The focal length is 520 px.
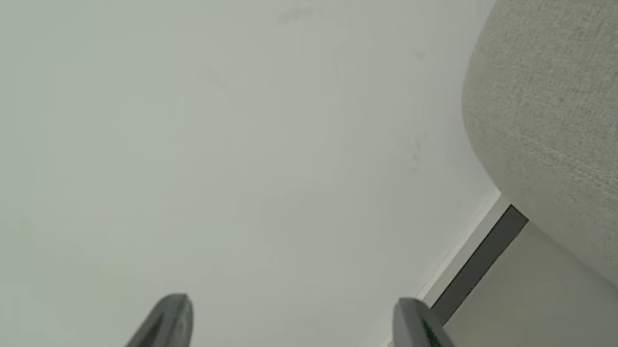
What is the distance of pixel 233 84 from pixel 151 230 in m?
0.216

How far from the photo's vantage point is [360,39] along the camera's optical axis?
25.24 inches

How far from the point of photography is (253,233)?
0.696m

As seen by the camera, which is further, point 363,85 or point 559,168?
point 363,85

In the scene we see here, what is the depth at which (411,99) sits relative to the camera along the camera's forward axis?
673 mm

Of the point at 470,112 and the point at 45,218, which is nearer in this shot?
the point at 470,112

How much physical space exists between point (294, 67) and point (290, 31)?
39 mm

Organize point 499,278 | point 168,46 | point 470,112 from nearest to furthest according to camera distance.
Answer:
point 470,112
point 168,46
point 499,278

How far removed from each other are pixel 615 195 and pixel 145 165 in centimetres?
53.1

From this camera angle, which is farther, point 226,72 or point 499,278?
point 499,278

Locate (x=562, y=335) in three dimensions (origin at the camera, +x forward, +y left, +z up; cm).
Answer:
(60.1, -30.9, -19.5)

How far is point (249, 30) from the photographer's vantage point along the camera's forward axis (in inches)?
24.38

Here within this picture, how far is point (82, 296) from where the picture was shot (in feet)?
2.254

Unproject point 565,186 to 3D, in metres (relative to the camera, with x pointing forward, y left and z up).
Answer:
(0.293, -0.143, -0.007)

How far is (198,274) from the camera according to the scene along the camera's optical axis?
0.703 meters

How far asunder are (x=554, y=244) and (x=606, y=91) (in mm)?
487

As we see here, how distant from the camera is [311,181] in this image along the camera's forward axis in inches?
26.98

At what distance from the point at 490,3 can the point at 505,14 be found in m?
0.290

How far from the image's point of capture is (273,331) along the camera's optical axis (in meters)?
0.749

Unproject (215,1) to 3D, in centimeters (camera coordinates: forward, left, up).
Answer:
(60.5, 10.4, 18.5)

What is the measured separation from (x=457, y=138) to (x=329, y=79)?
18.8cm

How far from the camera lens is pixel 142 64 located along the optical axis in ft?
2.010

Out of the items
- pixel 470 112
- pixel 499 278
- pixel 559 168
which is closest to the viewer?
pixel 559 168
